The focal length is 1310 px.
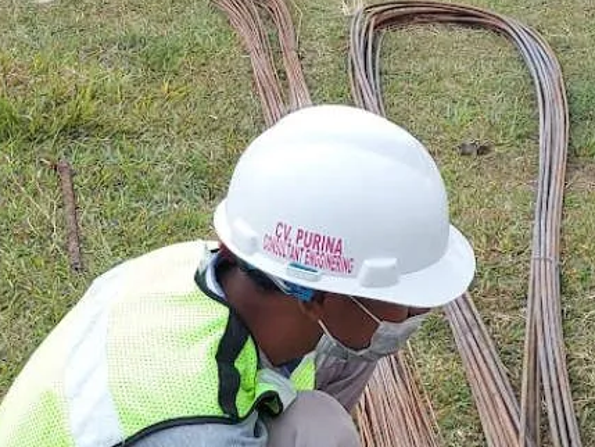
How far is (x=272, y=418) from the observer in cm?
231

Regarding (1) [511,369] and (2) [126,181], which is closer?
(1) [511,369]

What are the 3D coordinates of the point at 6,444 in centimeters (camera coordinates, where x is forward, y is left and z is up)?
(222, 47, -36)

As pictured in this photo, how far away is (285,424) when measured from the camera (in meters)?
2.32

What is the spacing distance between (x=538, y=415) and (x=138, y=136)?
242cm

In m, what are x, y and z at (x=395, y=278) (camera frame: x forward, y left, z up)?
(2.22, -0.17, -0.09)

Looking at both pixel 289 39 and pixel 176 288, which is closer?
pixel 176 288

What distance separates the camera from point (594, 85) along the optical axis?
5.68 m

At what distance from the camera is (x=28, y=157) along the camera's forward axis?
5305 mm

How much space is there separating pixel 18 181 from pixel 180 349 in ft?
10.4

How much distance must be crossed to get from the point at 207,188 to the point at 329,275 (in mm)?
2967

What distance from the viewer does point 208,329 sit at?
2.13 metres

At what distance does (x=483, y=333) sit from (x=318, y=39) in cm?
283

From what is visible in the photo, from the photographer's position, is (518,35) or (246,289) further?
(518,35)

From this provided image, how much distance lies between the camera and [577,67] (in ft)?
19.3

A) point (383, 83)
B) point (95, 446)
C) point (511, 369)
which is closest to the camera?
point (95, 446)

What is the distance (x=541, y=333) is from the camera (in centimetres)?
390

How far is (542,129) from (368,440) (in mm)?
2019

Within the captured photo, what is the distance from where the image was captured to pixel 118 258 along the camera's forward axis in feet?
15.1

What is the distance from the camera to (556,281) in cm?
417

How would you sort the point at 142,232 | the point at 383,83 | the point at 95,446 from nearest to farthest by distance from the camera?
the point at 95,446, the point at 142,232, the point at 383,83

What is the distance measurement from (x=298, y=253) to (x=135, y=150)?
128 inches

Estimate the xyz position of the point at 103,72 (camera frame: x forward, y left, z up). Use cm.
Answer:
(593, 83, 65)
